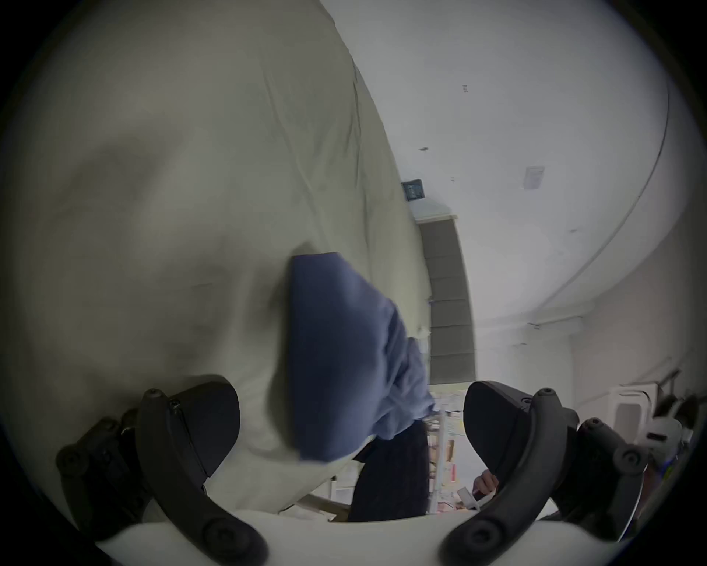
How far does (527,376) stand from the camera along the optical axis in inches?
150.32

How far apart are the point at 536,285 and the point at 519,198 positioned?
2119 mm

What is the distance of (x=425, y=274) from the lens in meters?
1.172

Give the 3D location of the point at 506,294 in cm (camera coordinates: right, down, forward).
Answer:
(252.3, 18.5, 286.8)

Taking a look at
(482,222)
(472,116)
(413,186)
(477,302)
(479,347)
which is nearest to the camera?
(472,116)

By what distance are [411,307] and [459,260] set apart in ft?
2.489

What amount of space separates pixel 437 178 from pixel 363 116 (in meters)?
1.011

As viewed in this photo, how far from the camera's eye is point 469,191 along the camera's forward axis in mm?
1243

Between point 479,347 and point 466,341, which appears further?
point 479,347

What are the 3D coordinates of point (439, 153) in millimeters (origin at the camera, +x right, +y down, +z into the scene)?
(502, -768, 1014)

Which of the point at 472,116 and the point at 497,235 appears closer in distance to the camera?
the point at 472,116

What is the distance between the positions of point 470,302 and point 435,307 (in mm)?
217

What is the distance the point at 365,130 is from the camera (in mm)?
372

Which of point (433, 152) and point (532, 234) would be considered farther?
point (532, 234)

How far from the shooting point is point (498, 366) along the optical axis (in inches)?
169.57

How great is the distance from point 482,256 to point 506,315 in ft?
9.945

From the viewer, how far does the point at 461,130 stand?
84.5 centimetres

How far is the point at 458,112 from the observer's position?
2.455 ft

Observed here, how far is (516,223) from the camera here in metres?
1.431

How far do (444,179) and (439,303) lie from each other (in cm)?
81.3

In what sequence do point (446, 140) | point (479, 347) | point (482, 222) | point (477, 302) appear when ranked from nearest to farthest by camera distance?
1. point (446, 140)
2. point (482, 222)
3. point (477, 302)
4. point (479, 347)

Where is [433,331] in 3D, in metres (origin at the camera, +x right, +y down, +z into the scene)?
(0.454, 0.274, 1.117)

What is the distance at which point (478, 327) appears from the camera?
4537 mm
